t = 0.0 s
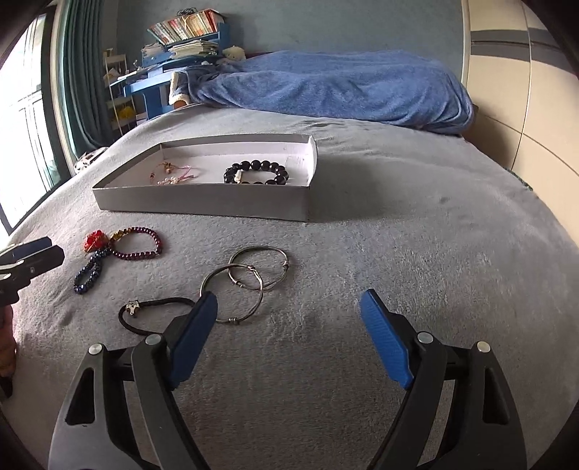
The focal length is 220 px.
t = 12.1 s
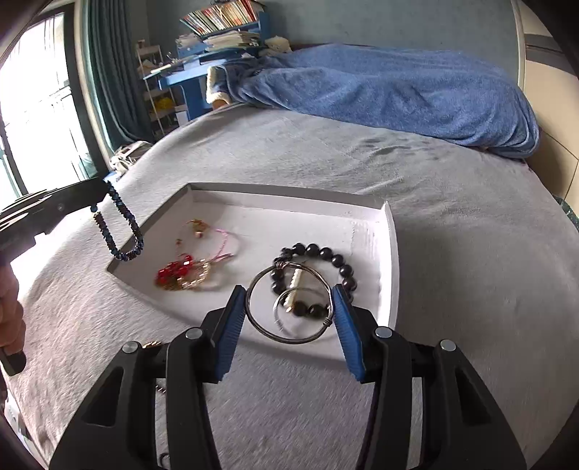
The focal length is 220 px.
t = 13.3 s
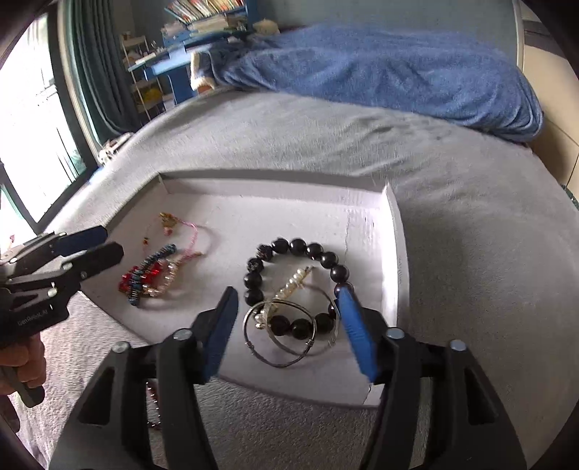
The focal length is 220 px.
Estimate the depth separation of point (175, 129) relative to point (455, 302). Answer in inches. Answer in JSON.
{"value_in": 13.4}

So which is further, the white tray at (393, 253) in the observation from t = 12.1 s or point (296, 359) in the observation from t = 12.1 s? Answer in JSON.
{"value": "white tray at (393, 253) in the observation from t = 12.1 s"}

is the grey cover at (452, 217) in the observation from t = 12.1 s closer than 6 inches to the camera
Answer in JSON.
{"value": false}

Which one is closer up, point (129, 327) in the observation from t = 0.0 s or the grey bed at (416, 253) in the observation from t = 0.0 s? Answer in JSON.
{"value": "point (129, 327) in the observation from t = 0.0 s"}

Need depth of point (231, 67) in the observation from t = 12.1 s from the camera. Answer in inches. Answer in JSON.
{"value_in": 29.4}

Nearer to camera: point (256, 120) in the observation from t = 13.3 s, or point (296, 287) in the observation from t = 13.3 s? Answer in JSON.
{"value": "point (296, 287) in the observation from t = 13.3 s"}

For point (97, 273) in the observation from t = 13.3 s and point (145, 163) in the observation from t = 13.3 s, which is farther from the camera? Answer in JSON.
{"value": "point (145, 163) in the observation from t = 13.3 s"}

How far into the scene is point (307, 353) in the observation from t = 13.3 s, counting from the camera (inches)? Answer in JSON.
{"value_in": 5.2}

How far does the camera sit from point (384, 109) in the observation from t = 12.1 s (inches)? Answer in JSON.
{"value_in": 24.3}

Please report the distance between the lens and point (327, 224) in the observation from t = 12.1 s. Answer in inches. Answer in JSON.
{"value_in": 10.6}

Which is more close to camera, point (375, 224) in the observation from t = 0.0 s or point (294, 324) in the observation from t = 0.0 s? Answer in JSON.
{"value": "point (294, 324) in the observation from t = 0.0 s"}

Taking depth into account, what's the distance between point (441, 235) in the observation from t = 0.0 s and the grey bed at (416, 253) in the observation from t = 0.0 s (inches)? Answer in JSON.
{"value_in": 2.1}

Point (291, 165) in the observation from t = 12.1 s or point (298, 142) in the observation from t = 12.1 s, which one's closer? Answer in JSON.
{"value": "point (291, 165) in the observation from t = 12.1 s"}

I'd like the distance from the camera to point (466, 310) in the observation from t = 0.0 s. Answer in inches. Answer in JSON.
{"value_in": 5.0}

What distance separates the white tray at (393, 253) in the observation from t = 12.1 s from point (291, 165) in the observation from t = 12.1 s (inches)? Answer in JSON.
{"value_in": 10.9}

